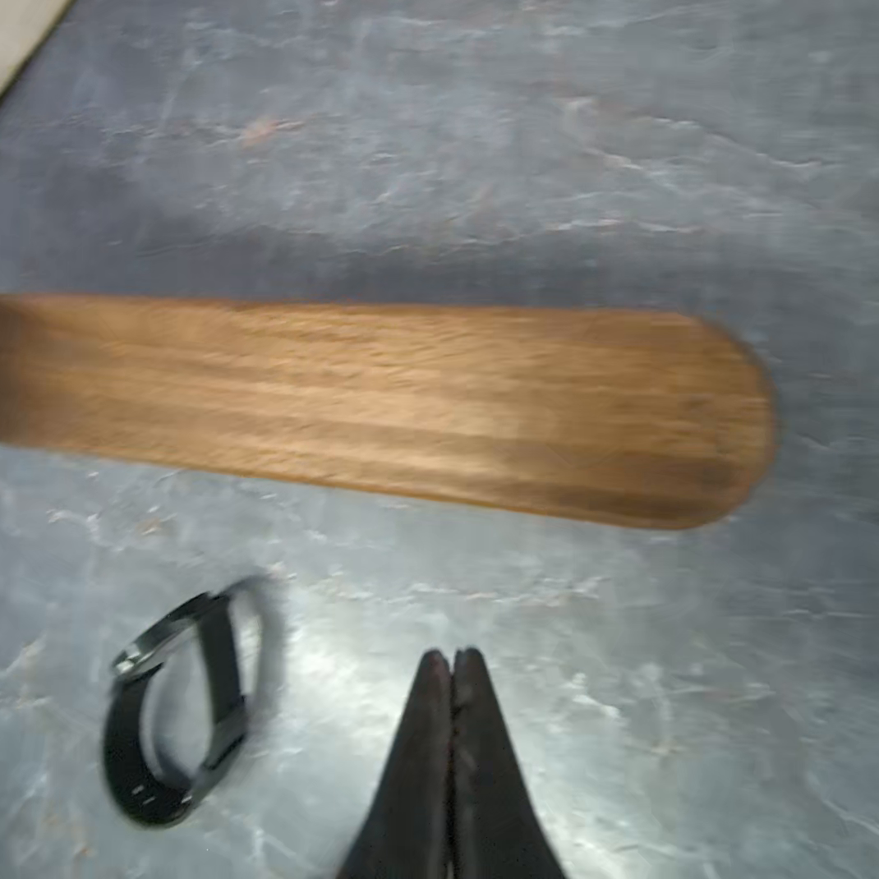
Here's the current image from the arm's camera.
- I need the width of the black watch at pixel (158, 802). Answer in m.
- 0.056 meters
